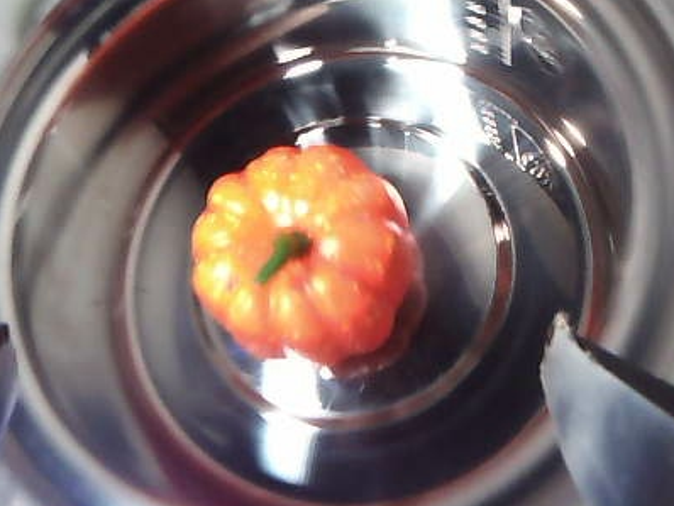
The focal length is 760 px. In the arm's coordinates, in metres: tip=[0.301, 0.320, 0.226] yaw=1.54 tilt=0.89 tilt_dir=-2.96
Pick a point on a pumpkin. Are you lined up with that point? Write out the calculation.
Pumpkin: pixel (305, 253)
Where the gripper would land if lowered straight down: (404, 497)
Offset right in the picture ≈ -0.017 m
Offset up in the picture ≈ 0.063 m
Picture right, in the arm's axes = (cos(yaw), sin(yaw)) = (cos(1.54), sin(1.54)) = (0.031, 1.000)
Picture up, in the arm's axes = (-sin(yaw), cos(yaw)) = (-1.000, 0.031)
Move = offset right × picture right + offset up × picture up = -0.017 × (0.031, 1.000) + 0.063 × (-1.000, 0.031) = (-0.064, -0.015) m
Goal = tip + move = (0.301, 0.320) + (-0.064, -0.015) = (0.237, 0.305) m
Distance to move = √((-0.064)² + (-0.015)²) = 0.066 m
Lined up (within 0.02 m)? 0.066 ≥ 0.02, so no
